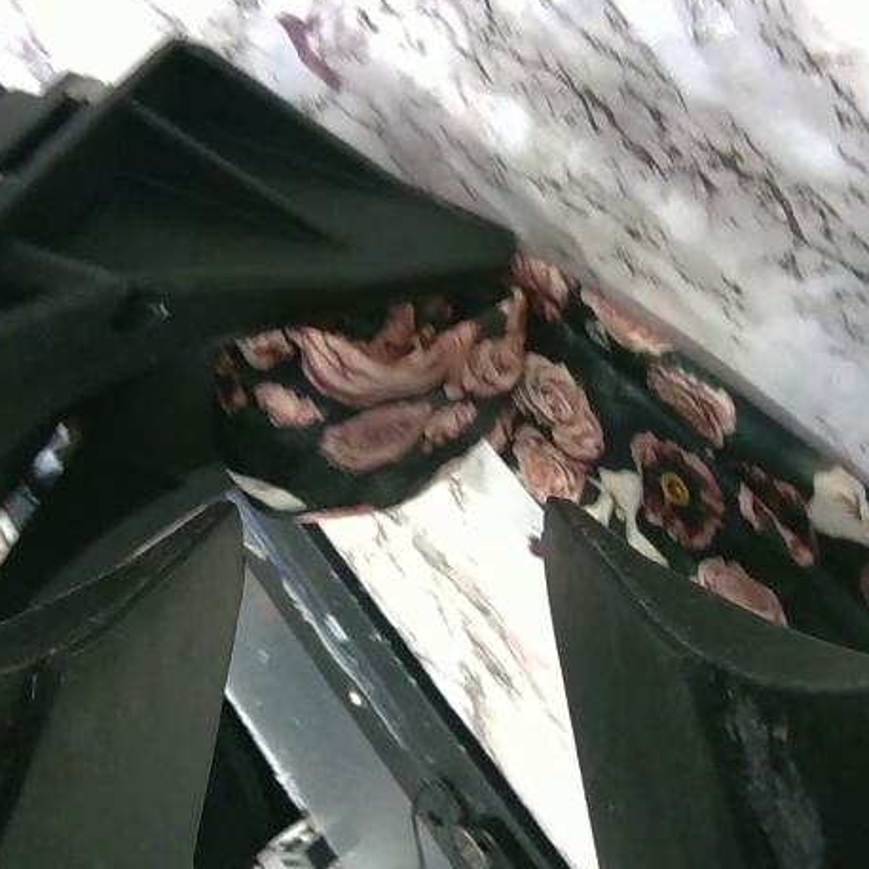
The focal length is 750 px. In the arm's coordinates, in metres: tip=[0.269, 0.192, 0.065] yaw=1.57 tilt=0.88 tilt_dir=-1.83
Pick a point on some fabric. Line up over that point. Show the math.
Fabric: pixel (348, 412)
Where the gripper would land: (547, 419)
Gap right in the picture ≈ -0.015 m
Gap up in the picture ≈ 0.016 m
Picture right, in the arm's axes = (cos(yaw), sin(yaw)) = (cos(1.57), sin(1.57)) = (0.001, 1.000)
Picture up, in the arm's axes = (-sin(yaw), cos(yaw)) = (-1.000, 0.001)
Move = gap right * picture right + gap up * picture up = -0.015 * (0.001, 1.000) + 0.016 * (-1.000, 0.001) = (-0.016, -0.015) m
New position = tip + move = (0.269, 0.192) + (-0.016, -0.015) = (0.253, 0.177) m
Length of the move = sqrt((-0.016)^2 + (-0.015)^2) = 0.022 m
Lined up to begin with (within 0.02 m)? 0.022 >= 0.02, so no
